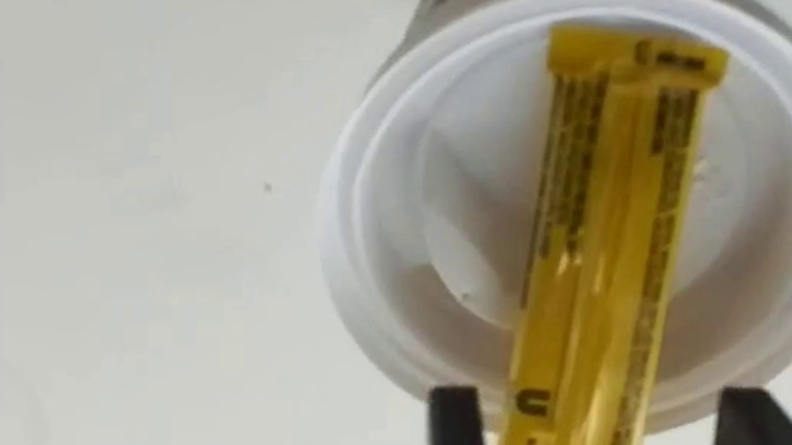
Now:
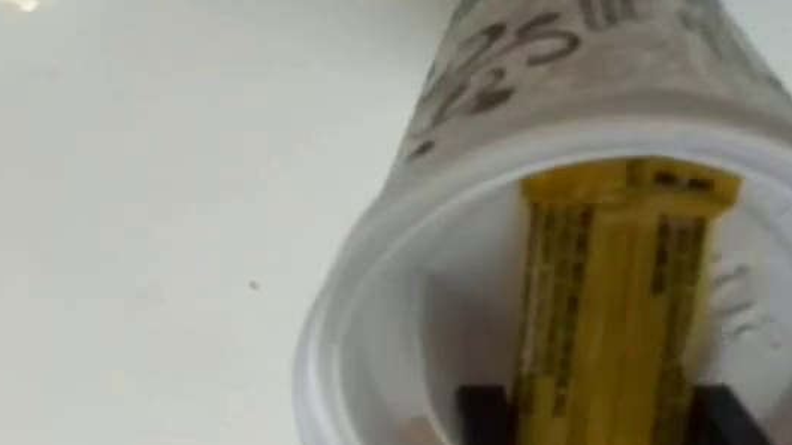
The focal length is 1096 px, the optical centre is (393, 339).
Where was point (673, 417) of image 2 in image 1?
moved
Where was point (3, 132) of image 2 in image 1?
[45, 43]
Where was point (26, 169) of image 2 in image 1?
[64, 78]
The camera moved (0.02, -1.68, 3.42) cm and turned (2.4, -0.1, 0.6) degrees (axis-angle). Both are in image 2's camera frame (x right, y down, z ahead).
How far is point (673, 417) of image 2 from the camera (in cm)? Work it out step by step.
Same point in image 1: it moved, so can't triangulate
Depth by eye ≈ 16.4 cm
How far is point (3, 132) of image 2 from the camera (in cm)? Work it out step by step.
Same point in image 1: (45, 43)
Lens distortion: small
Corrected for the turn = (45, 43) rotated by (-2.4, 0.1, -0.6) degrees = (48, 95)
Disparity in x = 48 − 3 = 45 px
Pixels from centre = 48 − 393 = -345 px
Depth = (focal length × move right − pixels from centre × move ahead) / disparity = (1096 × 0.02 − (-345) × 3.42) / 45 = (21.92 − (-1179.9)) / 45 = 1201.82 / 45 = 26.7 cm
